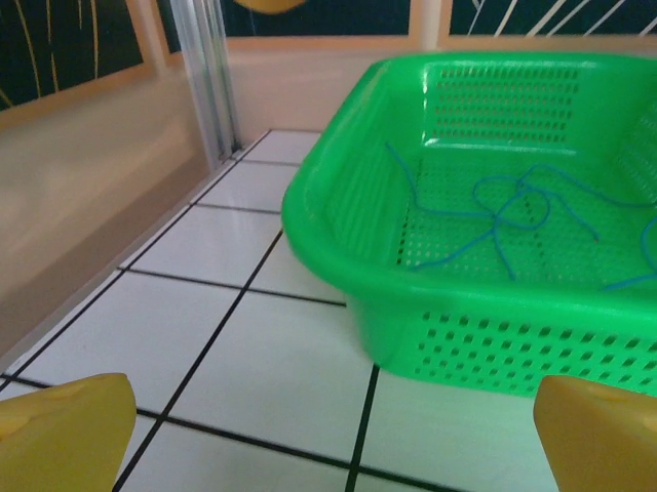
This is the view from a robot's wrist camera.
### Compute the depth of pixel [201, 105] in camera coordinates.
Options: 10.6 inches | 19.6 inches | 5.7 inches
19.6 inches

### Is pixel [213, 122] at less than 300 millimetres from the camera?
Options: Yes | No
No

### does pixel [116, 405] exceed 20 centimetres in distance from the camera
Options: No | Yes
No

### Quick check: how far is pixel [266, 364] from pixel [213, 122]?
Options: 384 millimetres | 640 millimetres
384 millimetres

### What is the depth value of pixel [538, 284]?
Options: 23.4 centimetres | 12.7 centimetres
12.7 centimetres

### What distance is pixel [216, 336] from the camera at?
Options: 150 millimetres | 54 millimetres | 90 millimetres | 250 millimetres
250 millimetres

